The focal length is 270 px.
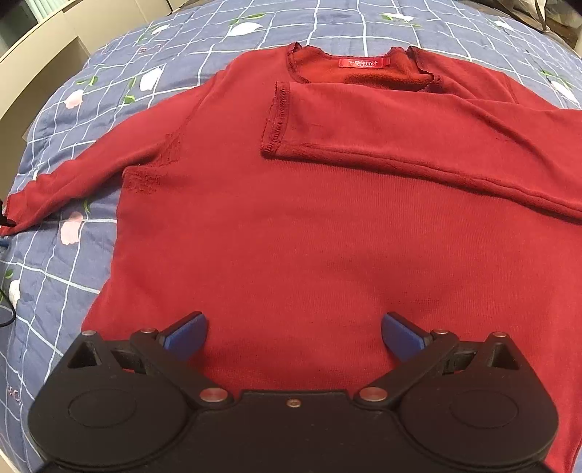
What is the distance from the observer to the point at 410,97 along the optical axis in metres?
0.200

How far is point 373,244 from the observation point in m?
0.154

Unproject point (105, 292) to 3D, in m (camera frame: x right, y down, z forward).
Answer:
(-0.141, 0.031, 0.166)

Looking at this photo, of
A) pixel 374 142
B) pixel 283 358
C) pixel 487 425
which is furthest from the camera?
pixel 374 142

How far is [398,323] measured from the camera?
0.108 metres

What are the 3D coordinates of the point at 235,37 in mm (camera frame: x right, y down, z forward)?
(-87, -312, 299)

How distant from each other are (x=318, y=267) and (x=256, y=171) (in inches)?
3.42

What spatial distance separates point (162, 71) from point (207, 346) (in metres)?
0.379

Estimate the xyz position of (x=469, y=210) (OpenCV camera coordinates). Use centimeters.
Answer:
(11.5, -2.7, 15.2)

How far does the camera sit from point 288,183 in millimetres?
182

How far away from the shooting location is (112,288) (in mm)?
166

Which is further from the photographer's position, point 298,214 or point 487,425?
point 298,214

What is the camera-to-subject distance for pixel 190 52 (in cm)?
30.2

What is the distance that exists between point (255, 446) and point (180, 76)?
38.5cm

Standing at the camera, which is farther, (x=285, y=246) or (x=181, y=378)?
(x=285, y=246)

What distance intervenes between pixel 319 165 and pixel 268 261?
0.077 metres

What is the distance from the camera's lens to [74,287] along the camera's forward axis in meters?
0.191

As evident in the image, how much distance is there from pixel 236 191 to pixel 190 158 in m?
0.062

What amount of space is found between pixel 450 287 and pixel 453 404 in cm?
10.3

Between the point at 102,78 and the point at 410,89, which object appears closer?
the point at 410,89

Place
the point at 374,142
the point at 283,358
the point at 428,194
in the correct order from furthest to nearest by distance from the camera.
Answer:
the point at 374,142 → the point at 428,194 → the point at 283,358

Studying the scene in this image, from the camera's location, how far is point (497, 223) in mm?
144

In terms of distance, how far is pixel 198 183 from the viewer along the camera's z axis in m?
0.194
